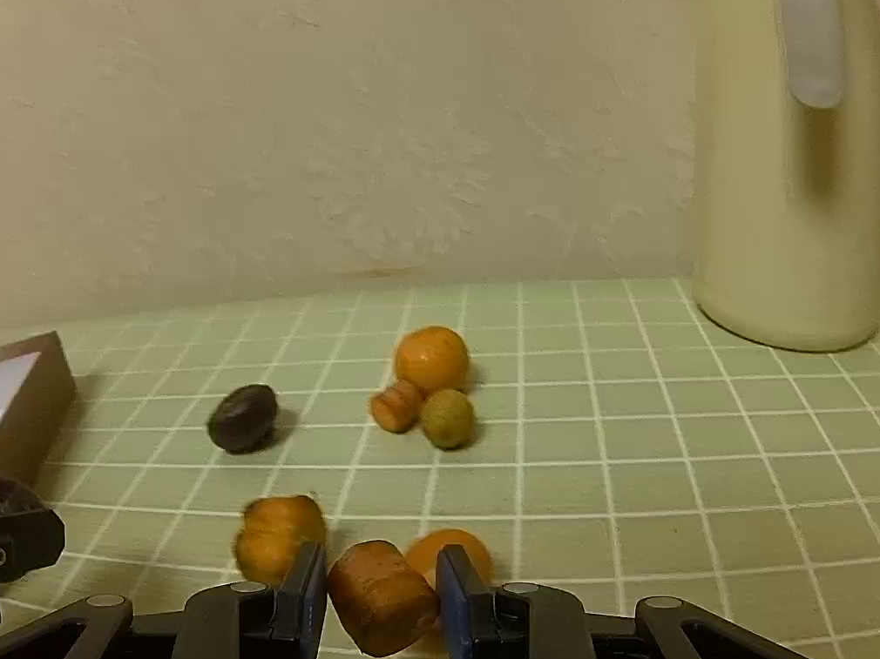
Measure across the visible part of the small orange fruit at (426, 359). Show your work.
Real span ≈ 3.7 cm
Edges: (395, 359), (469, 359)
Span in pixels = 469 − 395 = 74 px
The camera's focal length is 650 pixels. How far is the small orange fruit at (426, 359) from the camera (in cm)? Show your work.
Distance = focal length × real span ÷ span in pixels = 650 × 3.7 ÷ 74 = 32.5 cm
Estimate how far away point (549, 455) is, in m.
0.282
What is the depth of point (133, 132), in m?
0.463
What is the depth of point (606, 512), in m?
0.245
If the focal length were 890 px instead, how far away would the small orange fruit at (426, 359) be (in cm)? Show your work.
Distance = focal length × real span ÷ span in pixels = 890 × 3.7 ÷ 74 = 44.5 cm
